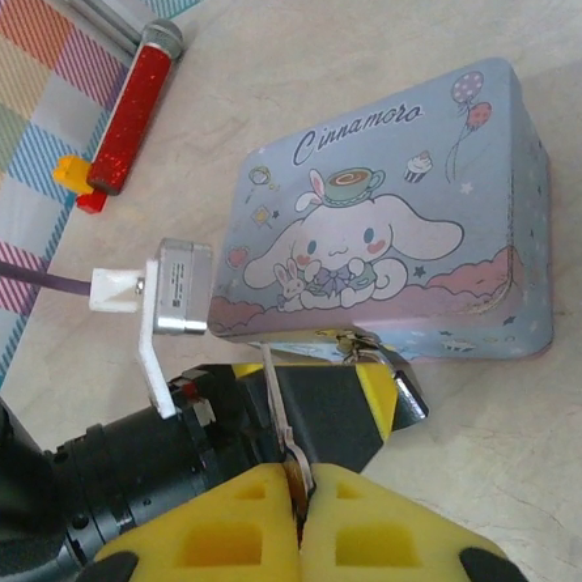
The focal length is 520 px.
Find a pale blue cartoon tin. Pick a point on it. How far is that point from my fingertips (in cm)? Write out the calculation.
Where the fingertips would meet: at (296, 495), depth: about 9.3 cm
Pale blue cartoon tin: at (391, 221), depth: about 24.3 cm
Forward = object depth - fingertip depth = 24.3 - 9.3 = 15.0 cm
Right of the fingertips: about 4.7 cm
Down from the fingertips: about -7.3 cm
Straight-line distance = sqrt(forward^2 + right^2 + down^2) = sqrt(15.0^2 + 4.7^2 + (-7.3)^2) = 17.3 cm
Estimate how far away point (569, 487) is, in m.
0.223
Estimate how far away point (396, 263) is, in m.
0.232
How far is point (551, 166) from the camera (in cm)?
28.3
